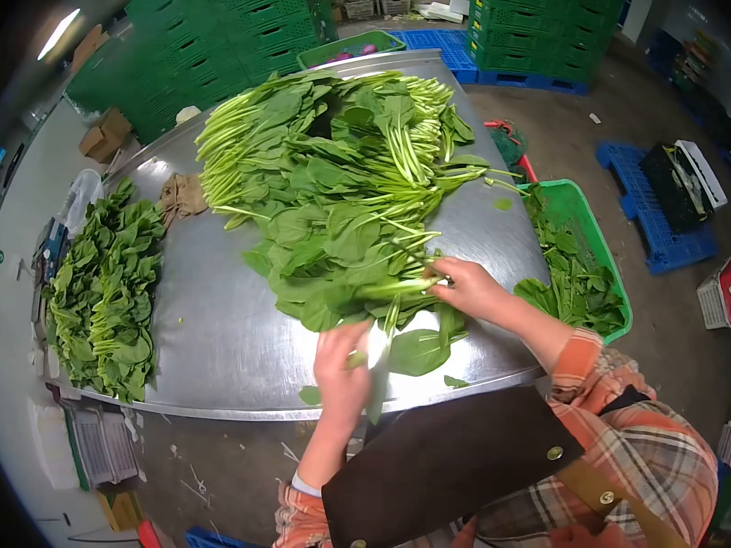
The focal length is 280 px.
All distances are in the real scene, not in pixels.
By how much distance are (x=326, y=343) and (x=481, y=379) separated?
316 millimetres

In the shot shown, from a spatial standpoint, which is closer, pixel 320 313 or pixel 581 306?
pixel 320 313

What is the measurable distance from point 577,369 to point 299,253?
0.514m

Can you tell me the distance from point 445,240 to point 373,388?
32.9cm

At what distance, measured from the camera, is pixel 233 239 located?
670 millimetres

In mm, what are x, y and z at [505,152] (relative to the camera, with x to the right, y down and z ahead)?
(668, -600, 1148)

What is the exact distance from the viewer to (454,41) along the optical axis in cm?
184.3

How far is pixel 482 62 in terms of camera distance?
62.10 inches

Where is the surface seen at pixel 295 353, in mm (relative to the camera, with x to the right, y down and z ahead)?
(-144, 162, 546)

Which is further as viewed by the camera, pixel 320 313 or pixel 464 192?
pixel 464 192

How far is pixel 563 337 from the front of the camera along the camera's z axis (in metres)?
0.285

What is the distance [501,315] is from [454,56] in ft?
8.016

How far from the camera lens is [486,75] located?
1659mm

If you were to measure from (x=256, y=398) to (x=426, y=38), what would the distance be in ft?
9.703

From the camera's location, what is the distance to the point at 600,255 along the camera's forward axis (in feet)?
2.363

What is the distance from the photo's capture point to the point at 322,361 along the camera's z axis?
31.6 centimetres

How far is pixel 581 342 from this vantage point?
0.888 feet

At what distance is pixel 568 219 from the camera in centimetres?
87.7

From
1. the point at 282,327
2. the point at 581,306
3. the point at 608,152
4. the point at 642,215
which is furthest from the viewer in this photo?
the point at 608,152

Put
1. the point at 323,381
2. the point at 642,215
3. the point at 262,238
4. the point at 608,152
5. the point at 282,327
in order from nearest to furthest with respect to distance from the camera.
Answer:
the point at 323,381 < the point at 282,327 < the point at 262,238 < the point at 642,215 < the point at 608,152

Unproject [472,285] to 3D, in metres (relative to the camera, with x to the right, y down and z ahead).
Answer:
(0.138, 0.015, 0.346)

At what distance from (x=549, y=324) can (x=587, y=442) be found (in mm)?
179

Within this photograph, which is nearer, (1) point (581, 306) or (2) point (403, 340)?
(2) point (403, 340)
